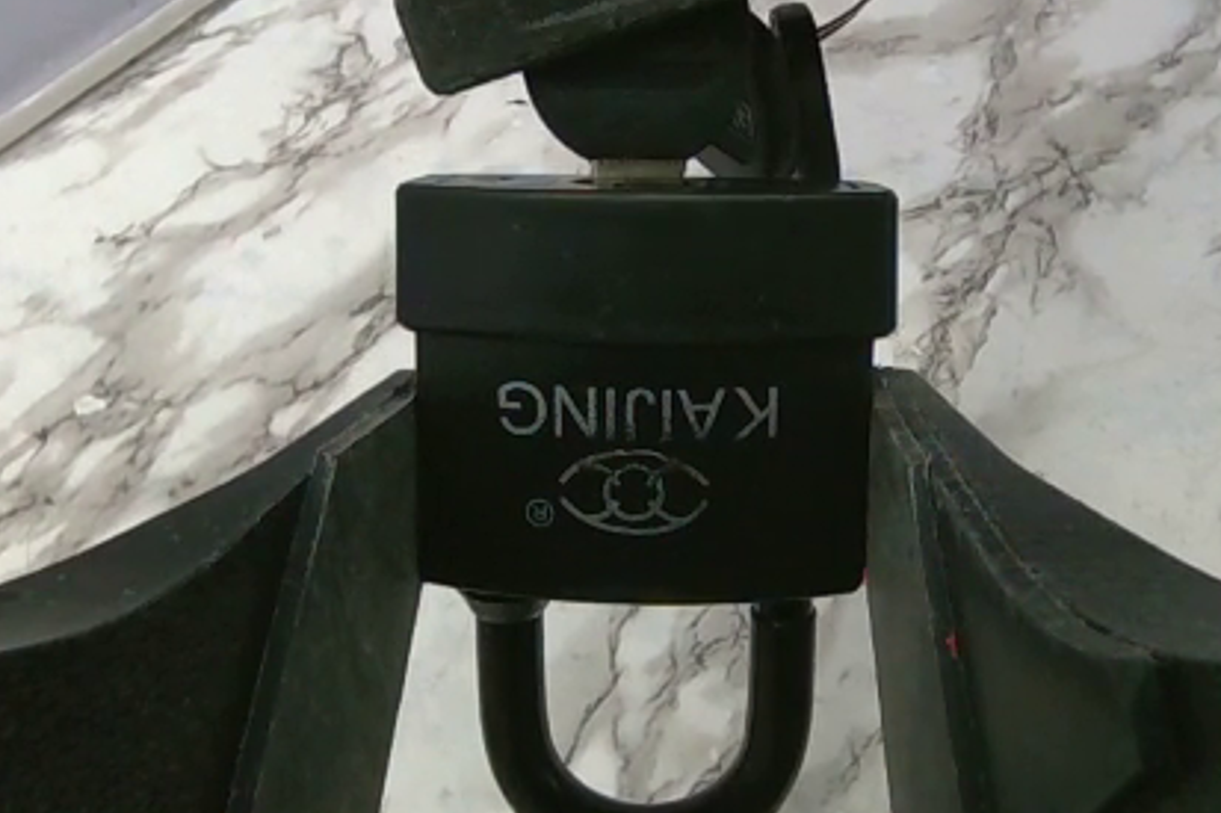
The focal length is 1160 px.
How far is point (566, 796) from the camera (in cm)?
14.2
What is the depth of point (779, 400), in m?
0.126
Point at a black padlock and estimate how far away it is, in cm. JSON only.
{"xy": [648, 371], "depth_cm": 12.5}
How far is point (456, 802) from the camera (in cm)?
30.0
